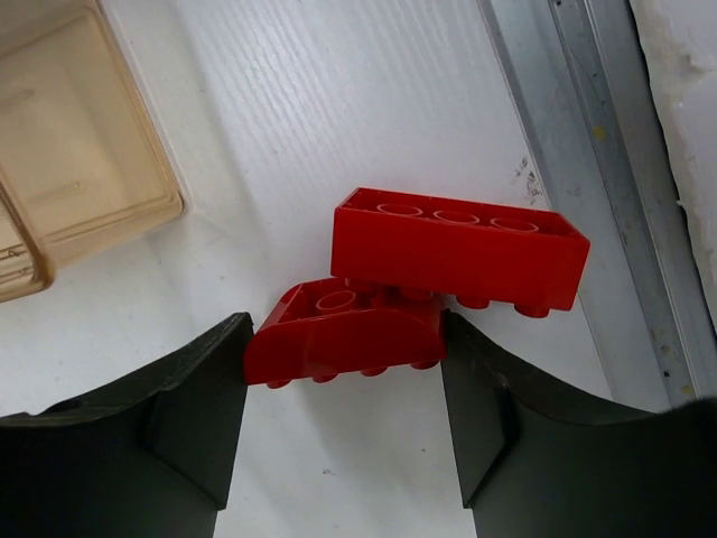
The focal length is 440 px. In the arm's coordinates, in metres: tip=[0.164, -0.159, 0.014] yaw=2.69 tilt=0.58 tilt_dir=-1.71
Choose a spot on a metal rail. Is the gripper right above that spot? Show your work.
Metal rail: pixel (583, 168)
Going straight down, the gripper lands at: (344, 323)
Error right in the picture ≈ 0.075 m
Error up in the picture ≈ 0.050 m
Picture right, in the arm's axes = (cos(yaw), sin(yaw)) = (cos(2.69), sin(2.69)) = (-0.900, 0.436)
Picture up, in the arm's axes = (-sin(yaw), cos(yaw)) = (-0.436, -0.900)
Move = error right · picture right + error up · picture up = 0.075 · (-0.900, 0.436) + 0.050 · (-0.436, -0.900) = (-0.089, -0.012) m
Target = tip + move = (0.164, -0.159) + (-0.089, -0.012) = (0.075, -0.171) m
Length of the move = √((-0.089)² + (-0.012)²) = 0.090 m
Lined up (within 0.02 m)? 0.090 ≥ 0.02, so no
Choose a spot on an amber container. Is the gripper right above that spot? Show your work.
Amber container: pixel (78, 168)
Going straight down, the gripper lands at: (344, 323)
Error right in the picture ≈ -0.097 m
Error up in the picture ≈ 0.049 m
Picture right, in the arm's axes = (cos(yaw), sin(yaw)) = (cos(2.69), sin(2.69)) = (-0.900, 0.436)
Picture up, in the arm's axes = (-sin(yaw), cos(yaw)) = (-0.436, -0.900)
Move = error right · picture right + error up · picture up = -0.097 · (-0.900, 0.436) + 0.049 · (-0.436, -0.900) = (0.066, -0.086) m
Target = tip + move = (0.164, -0.159) + (0.066, -0.086) = (0.230, -0.245) m
Length of the move = √(0.066² + (-0.086)²) = 0.108 m
Lined up (within 0.02 m)? 0.108 ≥ 0.02, so no
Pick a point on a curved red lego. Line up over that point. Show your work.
Curved red lego: pixel (342, 336)
Going straight down, the gripper lands at: (344, 323)
Error right in the picture ≈ 0.006 m
Error up in the picture ≈ 0.010 m, after correcting for the viewing angle (in raw pixels, the point is below the landing spot)
Picture right, in the arm's axes = (cos(yaw), sin(yaw)) = (cos(2.69), sin(2.69)) = (-0.900, 0.436)
Picture up, in the arm's axes = (-sin(yaw), cos(yaw)) = (-0.436, -0.900)
Move = error right · picture right + error up · picture up = 0.006 · (-0.900, 0.436) + 0.010 · (-0.436, -0.900) = (-0.010, -0.006) m
Target = tip + move = (0.164, -0.159) + (-0.010, -0.006) = (0.154, -0.165) m
Length of the move = √((-0.010)² + (-0.006)²) = 0.012 m
Lined up before the move (within 0.02 m)? 0.012 < 0.02, so yes
